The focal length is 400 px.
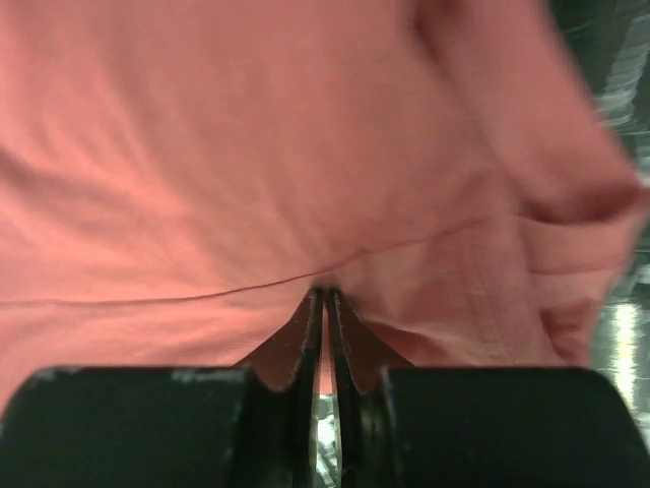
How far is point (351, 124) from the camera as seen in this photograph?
0.117m

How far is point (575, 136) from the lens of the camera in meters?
0.109

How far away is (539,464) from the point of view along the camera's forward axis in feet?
0.097

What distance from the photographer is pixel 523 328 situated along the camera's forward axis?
134 millimetres

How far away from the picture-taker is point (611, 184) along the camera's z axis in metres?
0.114

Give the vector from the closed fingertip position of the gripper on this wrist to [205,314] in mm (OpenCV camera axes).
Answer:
(-48, 7, 10)

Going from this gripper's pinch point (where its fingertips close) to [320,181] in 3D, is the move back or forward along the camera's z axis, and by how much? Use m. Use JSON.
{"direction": "back", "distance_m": 0.023}

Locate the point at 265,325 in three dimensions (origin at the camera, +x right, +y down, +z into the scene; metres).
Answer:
(-0.025, 0.031, 0.159)

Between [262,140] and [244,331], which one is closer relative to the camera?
[262,140]

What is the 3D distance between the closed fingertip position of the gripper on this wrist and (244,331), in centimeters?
3.8

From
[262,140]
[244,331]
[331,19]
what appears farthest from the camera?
[244,331]

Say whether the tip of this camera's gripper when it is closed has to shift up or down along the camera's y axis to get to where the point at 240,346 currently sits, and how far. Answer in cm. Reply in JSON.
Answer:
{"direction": "down", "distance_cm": 2.1}

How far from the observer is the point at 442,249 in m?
0.131

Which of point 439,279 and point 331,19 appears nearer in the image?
point 331,19

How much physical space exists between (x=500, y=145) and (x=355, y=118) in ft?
0.139

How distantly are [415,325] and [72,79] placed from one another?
137mm

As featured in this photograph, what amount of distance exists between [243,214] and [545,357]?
11.7cm

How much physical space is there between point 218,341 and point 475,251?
0.107m

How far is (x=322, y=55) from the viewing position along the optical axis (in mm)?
108

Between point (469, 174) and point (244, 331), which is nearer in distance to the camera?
point (469, 174)

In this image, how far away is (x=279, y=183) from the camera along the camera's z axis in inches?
5.08

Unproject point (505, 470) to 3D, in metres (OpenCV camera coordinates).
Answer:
(0.013, 0.017, 0.029)

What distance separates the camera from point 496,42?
0.101m

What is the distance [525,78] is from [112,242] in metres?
0.145

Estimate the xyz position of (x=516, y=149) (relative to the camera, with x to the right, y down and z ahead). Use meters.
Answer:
(0.054, -0.028, 0.113)

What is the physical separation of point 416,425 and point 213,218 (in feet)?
0.384

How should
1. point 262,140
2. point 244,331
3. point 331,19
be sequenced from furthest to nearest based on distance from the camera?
point 244,331, point 262,140, point 331,19
